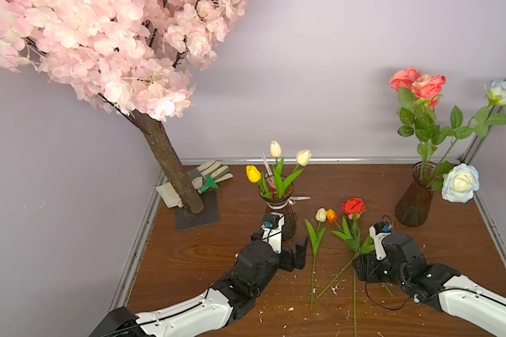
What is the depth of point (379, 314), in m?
0.86
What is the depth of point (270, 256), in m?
0.64
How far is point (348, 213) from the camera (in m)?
1.03
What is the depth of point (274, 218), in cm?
71.2
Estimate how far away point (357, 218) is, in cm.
102.6
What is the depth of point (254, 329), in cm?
84.9
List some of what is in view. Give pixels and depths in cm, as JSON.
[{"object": "right purple glass vase", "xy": [412, 207], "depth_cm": 97.8}]
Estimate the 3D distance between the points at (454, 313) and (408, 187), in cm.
46.8
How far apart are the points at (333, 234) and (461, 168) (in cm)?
44.7
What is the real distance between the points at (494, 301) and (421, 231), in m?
0.52
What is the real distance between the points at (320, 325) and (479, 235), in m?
0.60
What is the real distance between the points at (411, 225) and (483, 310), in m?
0.53
